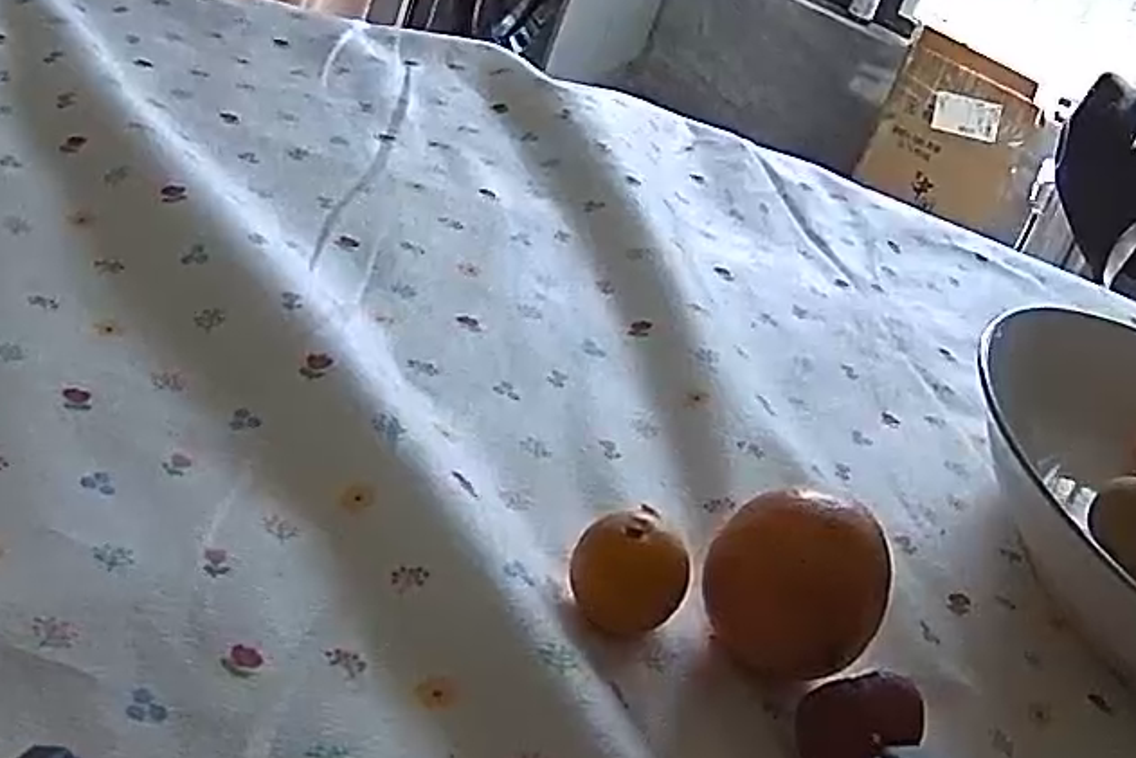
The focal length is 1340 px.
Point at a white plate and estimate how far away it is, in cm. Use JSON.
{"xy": [1072, 379], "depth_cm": 40.7}
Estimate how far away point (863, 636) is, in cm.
26.9
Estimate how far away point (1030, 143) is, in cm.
239.0
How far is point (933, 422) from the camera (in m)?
0.405
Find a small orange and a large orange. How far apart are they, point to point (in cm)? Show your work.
Small orange: pixel (632, 566), depth ≈ 27.1 cm
Large orange: pixel (802, 575), depth ≈ 26.5 cm
Gap in the image plane ≈ 3.4 cm
Depth gap = 27.1 - 26.5 = 0.6 cm
Distance = √(gap in the image plane² + depth gap²) = √(3.4² + 0.6²) = 3.5 cm
